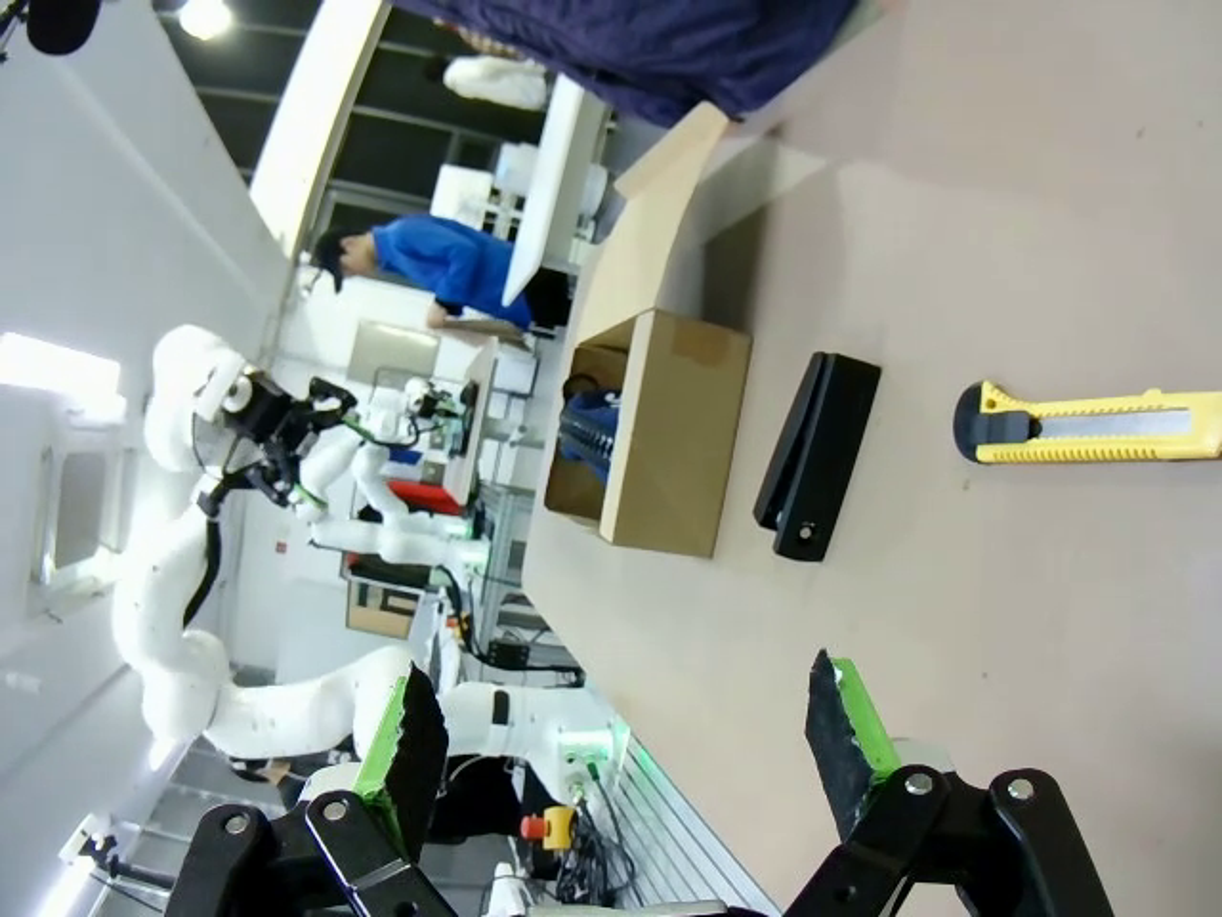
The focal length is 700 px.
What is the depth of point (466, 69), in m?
5.02
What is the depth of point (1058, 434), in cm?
24.5
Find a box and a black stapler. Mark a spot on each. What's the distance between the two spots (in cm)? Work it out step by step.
Box: at (676, 367), depth ≈ 52.1 cm
Black stapler: at (812, 463), depth ≈ 38.9 cm
Gap across the image ≈ 9.9 cm
Depth gap = 52.1 - 38.9 = 13.2 cm
Distance = sqrt(gap across the image^2 + depth gap^2) = sqrt(9.9^2 + 13.2^2) = 16.5 cm
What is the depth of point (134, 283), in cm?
269.0
